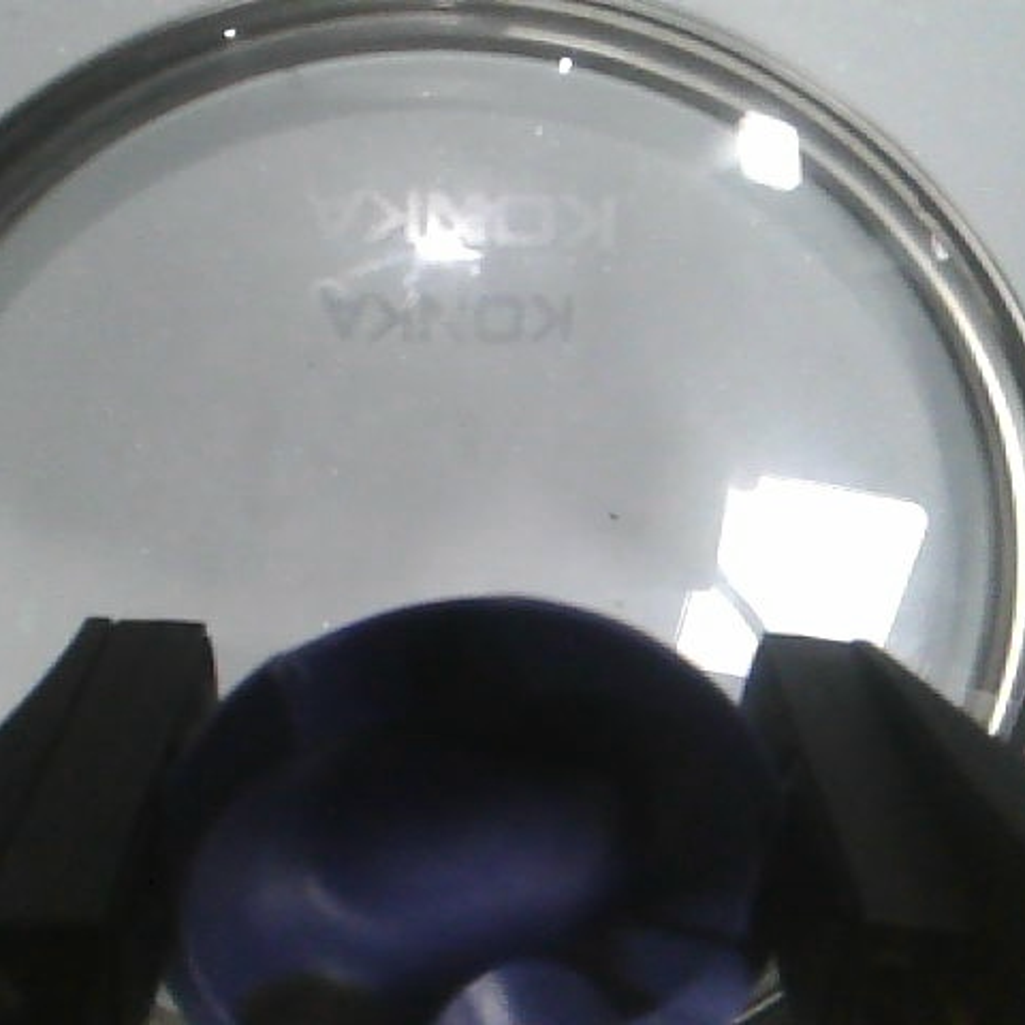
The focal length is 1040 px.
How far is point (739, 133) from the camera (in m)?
0.137
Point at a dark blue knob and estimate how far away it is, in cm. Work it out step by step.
Pixel: (477, 833)
Endpoints: (174, 811), (765, 811)
Size in pixels = 765 - 174 = 591 px
Actual size ≈ 5.2 cm
Depth = focal length × actual size / size in pixels = 1040 × 5.2 / 591 = 9.2 cm
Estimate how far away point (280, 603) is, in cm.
15.2
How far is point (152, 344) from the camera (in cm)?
14.1
